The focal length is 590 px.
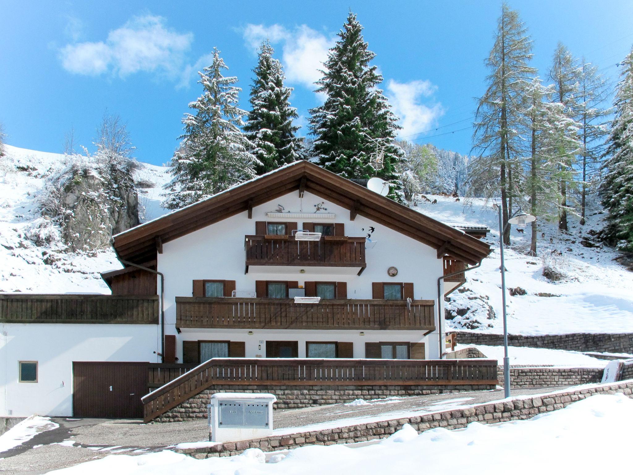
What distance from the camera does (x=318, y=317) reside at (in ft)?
71.0

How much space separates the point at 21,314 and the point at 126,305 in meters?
3.66

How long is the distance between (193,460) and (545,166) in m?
40.9

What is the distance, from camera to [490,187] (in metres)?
46.1

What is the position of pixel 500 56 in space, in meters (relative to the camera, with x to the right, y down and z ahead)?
(14.81, -14.56, 47.38)

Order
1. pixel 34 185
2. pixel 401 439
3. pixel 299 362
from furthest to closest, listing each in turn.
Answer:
pixel 34 185, pixel 299 362, pixel 401 439

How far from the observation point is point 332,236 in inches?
891

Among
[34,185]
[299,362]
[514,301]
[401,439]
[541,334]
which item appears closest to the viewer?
[401,439]

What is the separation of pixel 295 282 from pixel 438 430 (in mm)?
12151

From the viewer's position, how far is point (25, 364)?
69.5 ft

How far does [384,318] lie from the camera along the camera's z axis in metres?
21.9

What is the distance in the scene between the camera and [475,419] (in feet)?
40.4

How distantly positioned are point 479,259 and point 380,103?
19.6 metres

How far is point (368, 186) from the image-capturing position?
24.5 m

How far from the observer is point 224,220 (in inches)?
915

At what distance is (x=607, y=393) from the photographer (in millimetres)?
13445

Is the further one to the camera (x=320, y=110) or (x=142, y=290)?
(x=320, y=110)

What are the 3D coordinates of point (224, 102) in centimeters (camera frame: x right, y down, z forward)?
(-578, -850, 3697)

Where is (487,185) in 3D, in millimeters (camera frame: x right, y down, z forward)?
(13684, -4183, 46938)

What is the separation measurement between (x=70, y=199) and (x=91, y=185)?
1.65 meters

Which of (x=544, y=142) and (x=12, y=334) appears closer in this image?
(x=12, y=334)

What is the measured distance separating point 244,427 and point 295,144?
30.5 metres

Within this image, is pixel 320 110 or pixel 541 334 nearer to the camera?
pixel 541 334
